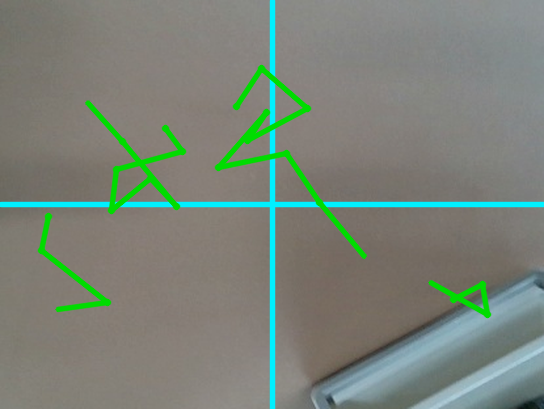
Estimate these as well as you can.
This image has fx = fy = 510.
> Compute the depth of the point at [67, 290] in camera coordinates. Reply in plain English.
The distance from the camera to the point at [67, 290] is 41.0 cm.
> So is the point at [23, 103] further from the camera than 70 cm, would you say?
no
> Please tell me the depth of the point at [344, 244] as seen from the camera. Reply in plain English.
From where the picture was taken, the point at [344, 244] is about 47.0 cm away.
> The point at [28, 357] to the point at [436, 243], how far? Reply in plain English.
Going straight from the point at [28, 357] to the point at [436, 243] covers 39.4 cm.
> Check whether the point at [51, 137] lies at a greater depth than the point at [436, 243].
no
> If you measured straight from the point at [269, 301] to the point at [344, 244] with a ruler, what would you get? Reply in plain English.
Between the point at [269, 301] and the point at [344, 244], the distance is 8.8 cm.
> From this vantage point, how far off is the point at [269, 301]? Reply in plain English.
The distance from the camera to the point at [269, 301] is 47.5 cm.
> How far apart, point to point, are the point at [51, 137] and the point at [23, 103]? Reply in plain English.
The point at [51, 137] and the point at [23, 103] are 2.9 cm apart.
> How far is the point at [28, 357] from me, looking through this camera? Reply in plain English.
From where the picture was taken, the point at [28, 357] is about 42.7 cm away.
